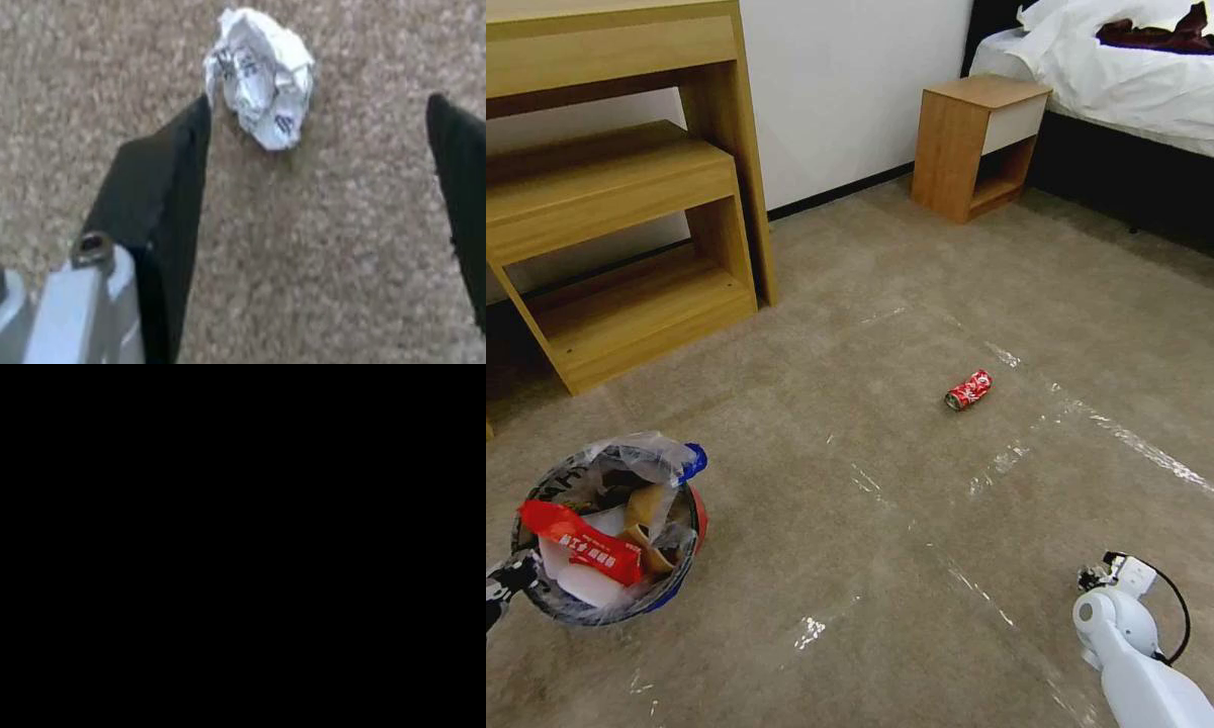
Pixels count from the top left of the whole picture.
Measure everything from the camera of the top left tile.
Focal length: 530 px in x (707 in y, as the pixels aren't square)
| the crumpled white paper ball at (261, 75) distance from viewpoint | 15 centimetres |
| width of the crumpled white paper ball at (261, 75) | 3 centimetres |
